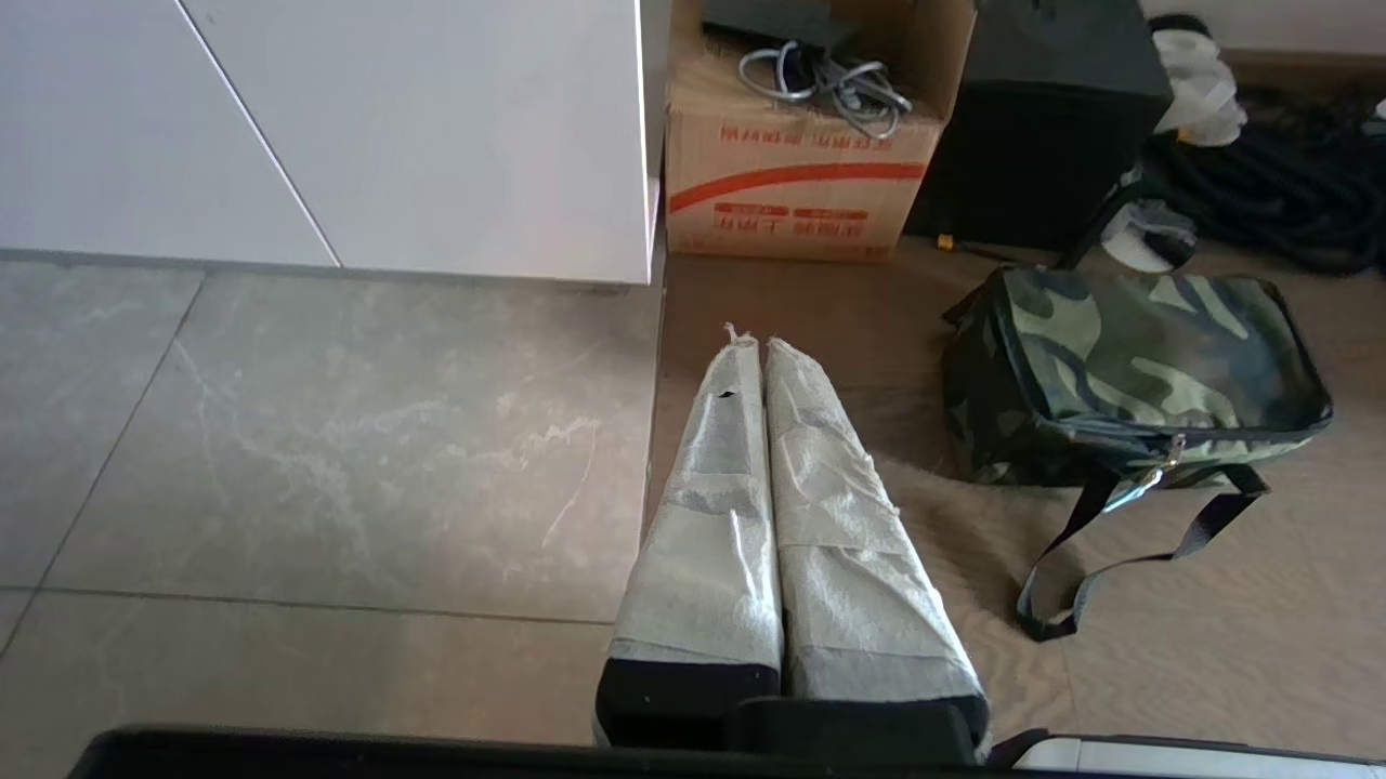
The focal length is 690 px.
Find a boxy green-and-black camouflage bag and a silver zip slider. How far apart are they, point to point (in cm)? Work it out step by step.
Boxy green-and-black camouflage bag: at (1133, 385), depth ≈ 67.2 cm
Silver zip slider: at (1152, 477), depth ≈ 68.1 cm
Gap across the image ≈ 9.4 cm
Depth gap = 68.1 − 67.2 = 0.9 cm
Distance = √(gap across the image² + depth gap²) = √(9.4² + 0.9²) = 9.4 cm
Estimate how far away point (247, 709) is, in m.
0.642
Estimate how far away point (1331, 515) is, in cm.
79.0
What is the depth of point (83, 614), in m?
0.688
